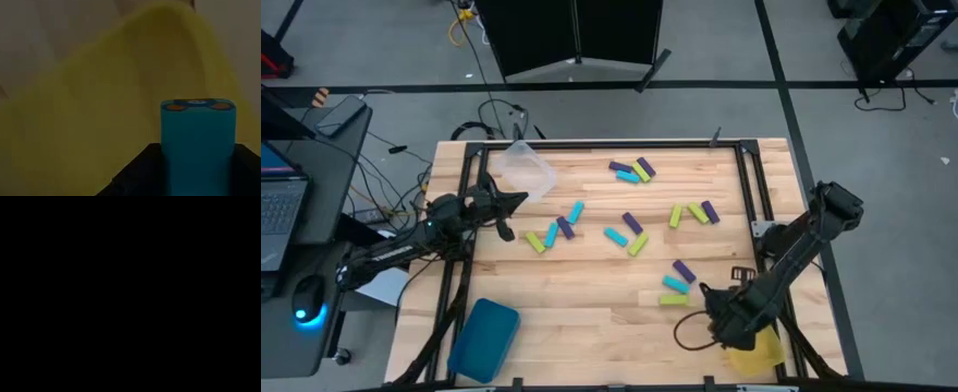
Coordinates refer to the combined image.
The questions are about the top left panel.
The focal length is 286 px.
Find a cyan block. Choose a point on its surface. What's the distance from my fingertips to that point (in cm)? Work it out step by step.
Where the fingertips would meet: pixel (196, 154), depth: about 10.9 cm
Cyan block: pixel (197, 156), depth: about 9.0 cm
Forward = object depth - fingertip depth = 9.0 - 10.9 = -1.9 cm
Right of the fingertips: about -0.1 cm
Down from the fingertips: about -0.3 cm
Total distance = sqrt(forward^2 + right^2 + down^2) = sqrt((-1.9)^2 + (-0.1)^2 + (-0.3)^2) = 1.9 cm
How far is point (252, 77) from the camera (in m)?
0.191
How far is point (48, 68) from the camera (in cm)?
18.2
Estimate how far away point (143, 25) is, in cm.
17.0
